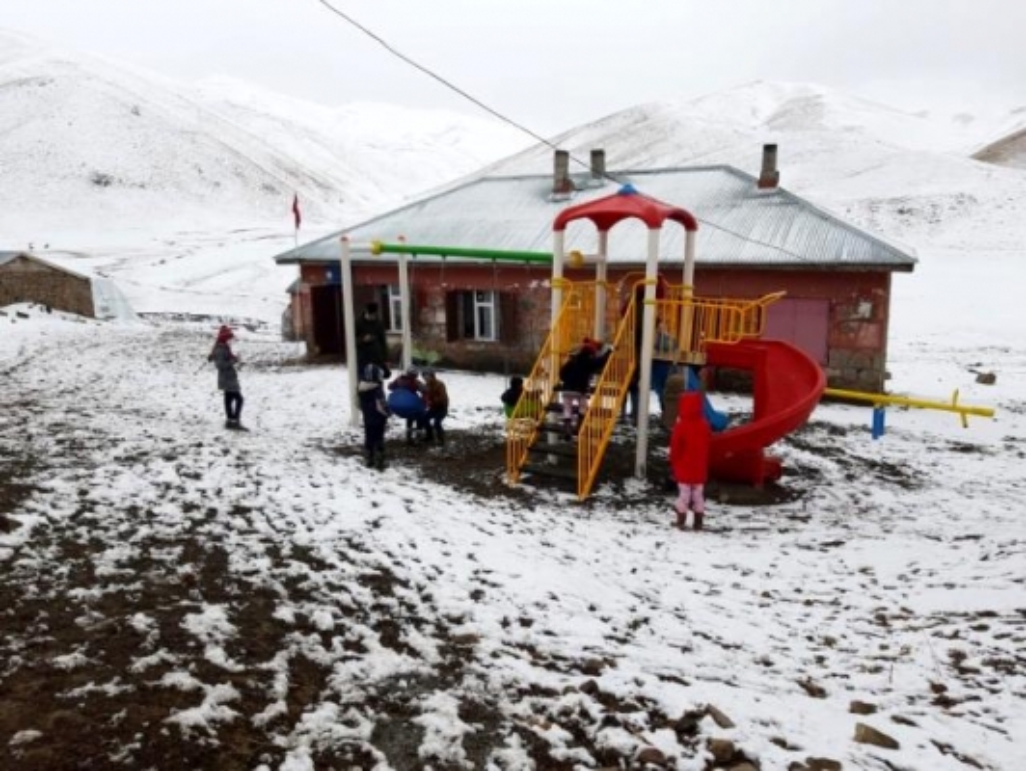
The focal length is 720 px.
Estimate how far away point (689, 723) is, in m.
4.773
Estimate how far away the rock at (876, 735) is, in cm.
455.1
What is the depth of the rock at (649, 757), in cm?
442.2
